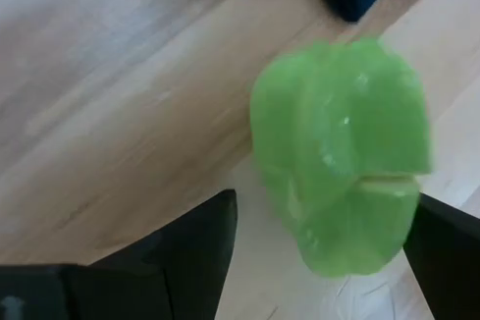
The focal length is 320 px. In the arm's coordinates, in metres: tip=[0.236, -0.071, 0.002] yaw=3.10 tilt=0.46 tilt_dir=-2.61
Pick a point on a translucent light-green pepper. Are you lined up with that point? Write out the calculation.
Translucent light-green pepper: pixel (346, 153)
Spot straight below the gripper: (298, 193)
Error right in the picture ≈ -0.002 m
Error up in the picture ≈ 0.020 m
Picture right, in the arm's axes = (cos(yaw), sin(yaw)) = (cos(3.10), sin(3.10)) = (-0.999, 0.042)
Picture up, in the arm's axes = (-sin(yaw), cos(yaw)) = (-0.042, -0.999)
Move = error right × picture right + error up × picture up = -0.002 × (-0.999, 0.042) + 0.020 × (-0.042, -0.999) = (0.001, -0.020) m
Target = tip + move = (0.236, -0.071) + (0.001, -0.020) = (0.237, -0.091) m
Distance to move = √(0.001² + (-0.020)²) = 0.02002 m
Lined up (within 0.02 m)? 0.02002 ≥ 0.02, so no
